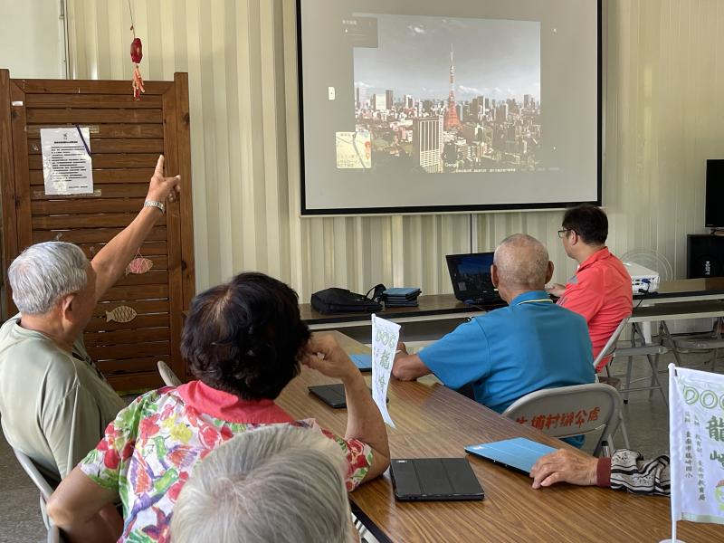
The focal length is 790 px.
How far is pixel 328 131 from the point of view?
233 inches

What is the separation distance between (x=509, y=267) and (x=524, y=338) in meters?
0.32

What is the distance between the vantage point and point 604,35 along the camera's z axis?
22.2 feet

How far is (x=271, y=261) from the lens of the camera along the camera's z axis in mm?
5977

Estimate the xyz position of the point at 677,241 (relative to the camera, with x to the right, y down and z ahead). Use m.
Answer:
(2.91, -0.28, 7.30)

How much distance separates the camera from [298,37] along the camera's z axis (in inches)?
226

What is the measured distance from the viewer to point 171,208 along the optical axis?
5.18 meters

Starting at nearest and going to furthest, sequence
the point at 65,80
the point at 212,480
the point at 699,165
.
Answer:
the point at 212,480 < the point at 65,80 < the point at 699,165

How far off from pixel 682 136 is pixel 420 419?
5.87 metres

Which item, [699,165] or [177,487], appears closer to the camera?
[177,487]

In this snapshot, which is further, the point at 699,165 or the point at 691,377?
the point at 699,165

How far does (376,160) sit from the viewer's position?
6.09 meters

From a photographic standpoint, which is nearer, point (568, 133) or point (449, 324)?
point (449, 324)

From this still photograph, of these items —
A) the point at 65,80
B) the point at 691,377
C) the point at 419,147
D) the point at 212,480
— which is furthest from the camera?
the point at 419,147

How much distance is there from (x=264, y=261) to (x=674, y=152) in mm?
3930

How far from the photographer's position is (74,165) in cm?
498

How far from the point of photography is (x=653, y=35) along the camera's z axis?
698 cm

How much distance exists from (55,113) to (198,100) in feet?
3.54

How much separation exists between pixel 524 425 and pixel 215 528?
1578 mm

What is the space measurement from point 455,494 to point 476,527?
0.14 metres

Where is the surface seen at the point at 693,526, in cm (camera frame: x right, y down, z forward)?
(65, 50, 154)

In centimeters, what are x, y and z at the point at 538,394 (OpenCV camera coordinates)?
(52, 36, 234)

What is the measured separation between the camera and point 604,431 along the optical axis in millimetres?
2582
